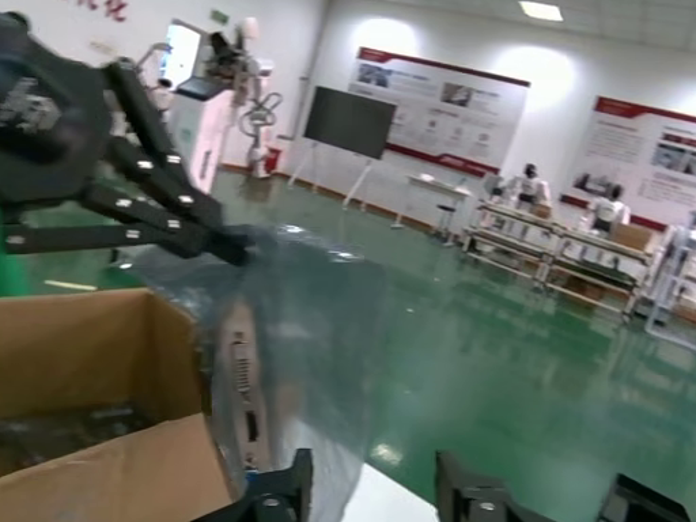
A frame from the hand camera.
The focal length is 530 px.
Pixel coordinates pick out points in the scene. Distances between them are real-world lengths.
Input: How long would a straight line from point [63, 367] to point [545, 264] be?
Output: 6.01 metres
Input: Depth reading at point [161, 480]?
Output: 0.39 metres
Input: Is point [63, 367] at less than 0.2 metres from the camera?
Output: No
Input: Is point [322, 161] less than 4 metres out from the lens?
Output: No
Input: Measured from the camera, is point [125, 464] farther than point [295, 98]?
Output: No
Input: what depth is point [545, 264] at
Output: 6.01 metres
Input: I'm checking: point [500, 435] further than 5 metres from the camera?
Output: No
